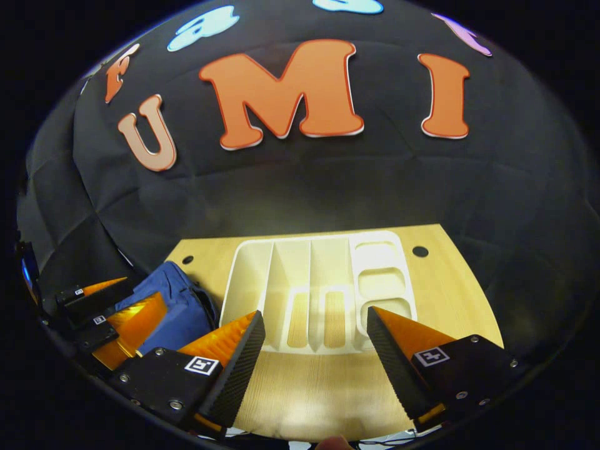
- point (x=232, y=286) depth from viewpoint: 396 millimeters
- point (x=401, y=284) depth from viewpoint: 304 millimeters
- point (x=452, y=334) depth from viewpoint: 298 millimeters
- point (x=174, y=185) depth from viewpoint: 592 millimeters
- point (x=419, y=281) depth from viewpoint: 460 millimeters
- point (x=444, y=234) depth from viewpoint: 579 millimeters
